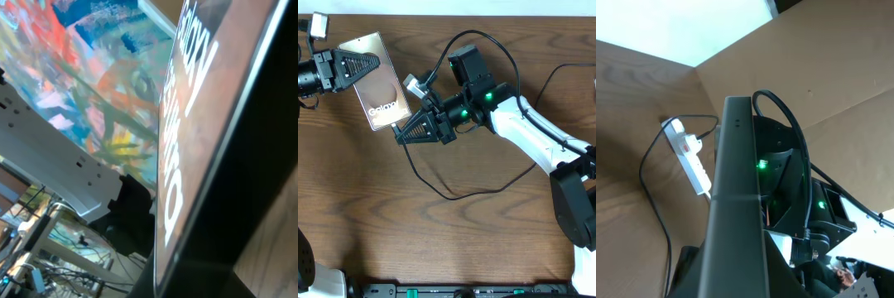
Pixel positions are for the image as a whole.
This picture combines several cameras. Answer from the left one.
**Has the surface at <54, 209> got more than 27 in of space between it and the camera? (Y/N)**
Y

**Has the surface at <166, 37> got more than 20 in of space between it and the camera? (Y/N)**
Y

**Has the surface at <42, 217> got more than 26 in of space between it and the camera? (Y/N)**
Y

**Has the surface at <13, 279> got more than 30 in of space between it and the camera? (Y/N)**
Y

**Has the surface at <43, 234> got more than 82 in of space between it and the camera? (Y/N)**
N

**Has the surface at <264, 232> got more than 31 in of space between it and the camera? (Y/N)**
N

